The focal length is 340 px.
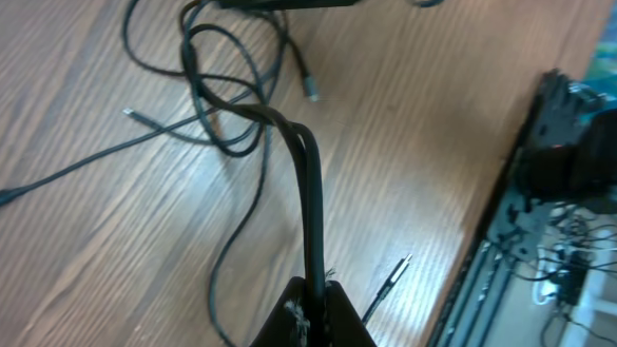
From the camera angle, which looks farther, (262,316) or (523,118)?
(523,118)

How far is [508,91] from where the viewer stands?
0.44 m

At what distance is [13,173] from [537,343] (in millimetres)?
1718

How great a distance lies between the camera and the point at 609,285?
1.40 metres

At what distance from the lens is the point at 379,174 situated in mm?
393

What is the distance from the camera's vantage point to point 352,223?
1.253 feet

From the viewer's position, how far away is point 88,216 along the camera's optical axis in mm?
332

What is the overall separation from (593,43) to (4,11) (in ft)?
2.34

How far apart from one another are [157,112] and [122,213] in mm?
106

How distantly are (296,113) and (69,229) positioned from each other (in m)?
0.25

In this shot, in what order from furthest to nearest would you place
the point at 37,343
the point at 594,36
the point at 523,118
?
the point at 594,36, the point at 523,118, the point at 37,343

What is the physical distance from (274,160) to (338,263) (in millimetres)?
131

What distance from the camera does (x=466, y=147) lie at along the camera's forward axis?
16.47 inches

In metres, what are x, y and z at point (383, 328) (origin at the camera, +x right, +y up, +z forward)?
(0.084, -0.173, 0.377)

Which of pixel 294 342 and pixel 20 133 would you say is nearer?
pixel 294 342

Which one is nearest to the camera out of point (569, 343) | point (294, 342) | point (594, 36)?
point (294, 342)

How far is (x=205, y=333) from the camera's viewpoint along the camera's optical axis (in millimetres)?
342

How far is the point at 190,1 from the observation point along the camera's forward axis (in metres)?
0.37

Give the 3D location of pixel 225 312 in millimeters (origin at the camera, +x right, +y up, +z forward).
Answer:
(-84, -141, 347)

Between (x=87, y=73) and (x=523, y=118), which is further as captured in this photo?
(x=523, y=118)

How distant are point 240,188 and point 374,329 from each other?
214mm

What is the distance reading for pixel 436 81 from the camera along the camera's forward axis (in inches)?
16.47

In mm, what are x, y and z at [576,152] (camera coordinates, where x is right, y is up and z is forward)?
(248, 20, 306)
